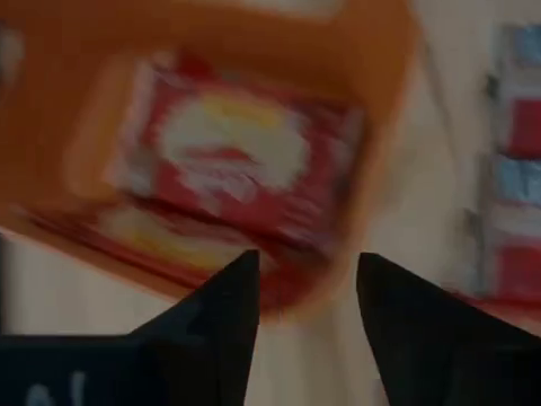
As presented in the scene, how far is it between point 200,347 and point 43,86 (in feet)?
0.96

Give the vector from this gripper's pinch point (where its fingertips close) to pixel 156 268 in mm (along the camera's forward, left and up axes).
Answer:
(59, 65, -10)

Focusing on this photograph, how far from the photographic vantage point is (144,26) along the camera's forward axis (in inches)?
10.68

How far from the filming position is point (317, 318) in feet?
0.84

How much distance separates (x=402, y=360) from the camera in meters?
0.07

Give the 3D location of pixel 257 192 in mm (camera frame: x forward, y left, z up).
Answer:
(238, 8, 7)

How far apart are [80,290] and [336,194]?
0.715 feet

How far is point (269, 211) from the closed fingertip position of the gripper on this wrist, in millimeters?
127

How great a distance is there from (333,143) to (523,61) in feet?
0.53

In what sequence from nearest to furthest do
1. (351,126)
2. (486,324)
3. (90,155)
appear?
(486,324) < (351,126) < (90,155)

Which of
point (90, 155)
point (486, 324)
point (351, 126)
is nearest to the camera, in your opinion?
point (486, 324)

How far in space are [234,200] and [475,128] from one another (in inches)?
7.28

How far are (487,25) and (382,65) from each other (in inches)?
5.99

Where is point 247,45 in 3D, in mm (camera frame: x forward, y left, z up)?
(253, 16, 108)

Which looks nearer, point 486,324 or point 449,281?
point 486,324

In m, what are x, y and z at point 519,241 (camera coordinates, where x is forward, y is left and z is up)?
(0.231, -0.162, -0.025)

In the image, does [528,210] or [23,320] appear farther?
[23,320]

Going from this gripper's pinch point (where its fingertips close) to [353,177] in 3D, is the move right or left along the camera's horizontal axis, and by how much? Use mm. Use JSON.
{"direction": "right", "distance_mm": 40}

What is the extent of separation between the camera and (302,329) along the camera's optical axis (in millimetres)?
257

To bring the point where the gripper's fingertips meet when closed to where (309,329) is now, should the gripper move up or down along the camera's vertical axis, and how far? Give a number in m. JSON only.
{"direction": "down", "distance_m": 0.069}

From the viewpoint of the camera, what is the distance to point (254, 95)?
257mm

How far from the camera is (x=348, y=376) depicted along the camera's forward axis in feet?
0.80

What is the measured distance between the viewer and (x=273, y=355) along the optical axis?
0.26m

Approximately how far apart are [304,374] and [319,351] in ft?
0.06

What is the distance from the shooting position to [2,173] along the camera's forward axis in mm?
255

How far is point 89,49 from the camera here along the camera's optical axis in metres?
0.29

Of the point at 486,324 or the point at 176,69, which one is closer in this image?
the point at 486,324
